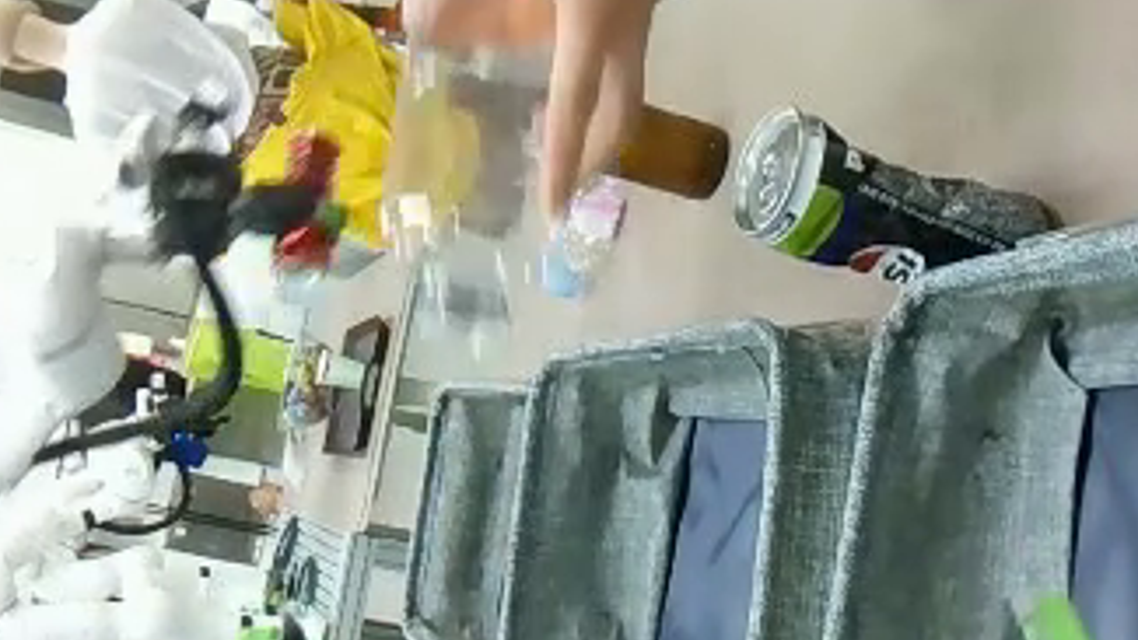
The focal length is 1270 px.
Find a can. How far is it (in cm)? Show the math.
Position in the image: (817, 197)
Edge pixels: (867, 272), (905, 170)
Apparent size = sqrt((905 - 867)^2 + (272 - 170)^2) = 109 px
True size: about 4.4 cm
Depth = focal length * true size / apparent size = 1270 * 4.4 / 109 = 51.3 cm
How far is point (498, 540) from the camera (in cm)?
107.0
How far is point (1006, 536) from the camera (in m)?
0.474
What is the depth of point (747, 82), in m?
0.844
